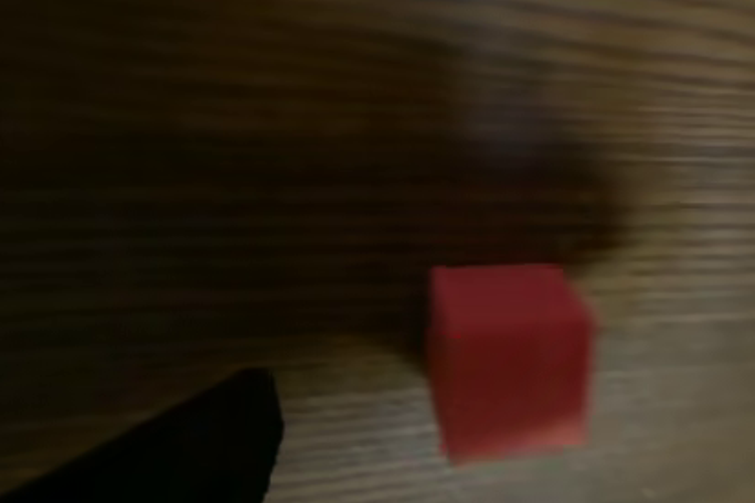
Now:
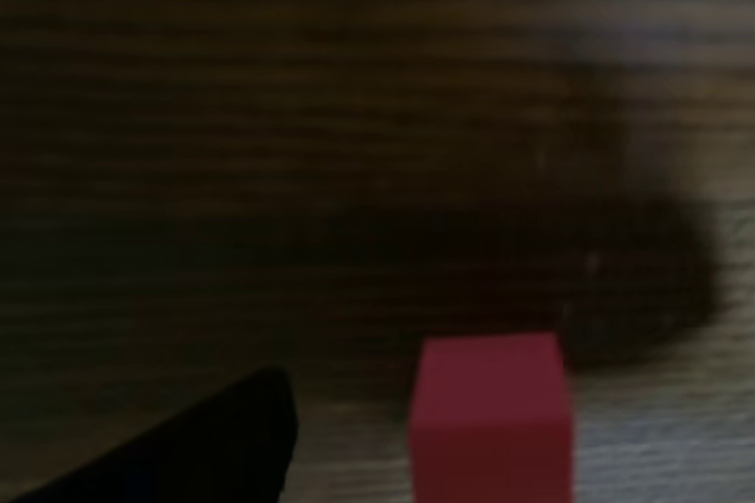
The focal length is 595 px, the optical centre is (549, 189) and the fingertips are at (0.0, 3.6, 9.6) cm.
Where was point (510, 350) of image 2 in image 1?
[516, 276]
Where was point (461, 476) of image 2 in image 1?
[497, 380]
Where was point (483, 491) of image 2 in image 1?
[515, 394]
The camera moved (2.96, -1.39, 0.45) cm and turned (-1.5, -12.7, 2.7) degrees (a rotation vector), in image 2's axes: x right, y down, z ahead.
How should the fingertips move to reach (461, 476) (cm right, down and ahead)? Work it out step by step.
Same point in image 1: (497, 380)
Lens distortion: small
Corrected for the turn = (497, 380) rotated by (1.5, 12.7, -2.7) degrees = (638, 363)
Shift in x = 638 - 461 = 177 px
Pixels from centre = 638 - 549 = 89 px
Depth = (focal length * move right - pixels from centre * move ahead) / shift = (595 * 2.96 - 89 * 0.45) / 177 = (1761.2 - 40.05) / 177 = 1721.15 / 177 = 9.7 cm
Right of the camera = (x - centre x) * depth / focal length = (461 - 549) * 9.7 / 595 = -1.4 cm
Down from the camera = (y - centre y) * depth / focal length = (476 - 189) * 9.7 / 595 = 4.7 cm
From the fingertips = (right, down, depth) - fingertips = (-1.4, 4.7, 9.7) - (0.0, 3.6, 9.6) = (-1.4, 1.1, 0.1) cm
Is that point where the fingertips would close? maybe
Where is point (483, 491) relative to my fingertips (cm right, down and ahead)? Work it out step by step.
Same point in image 1: (515, 394)
Lens distortion: small
Corrected for the turn = (515, 394) rotated by (1.5, 12.7, -2.7) degrees = (657, 378)
Shift in x = 657 - 483 = 174 px
Pixels from centre = 657 - 549 = 108 px
Depth = (focal length * move right - pixels from centre * move ahead) / shift = (595 * 2.96 - 108 * 0.45) / 174 = (1761.2 - 48.6) / 174 = 1712.6 / 174 = 9.8 cm
Right of the camera = (x - centre x) * depth / focal length = (483 - 549) * 9.8 / 595 = -1.1 cm
Down from the camera = (y - centre y) * depth / focal length = (491 - 189) * 9.8 / 595 = 5.0 cm
From the fingertips = (right, down, depth) - fingertips = (-1.1, 5.0, 9.8) - (0.0, 3.6, 9.6) = (-1.1, 1.4, 0.2) cm
Is that point where the fingertips would close? maybe
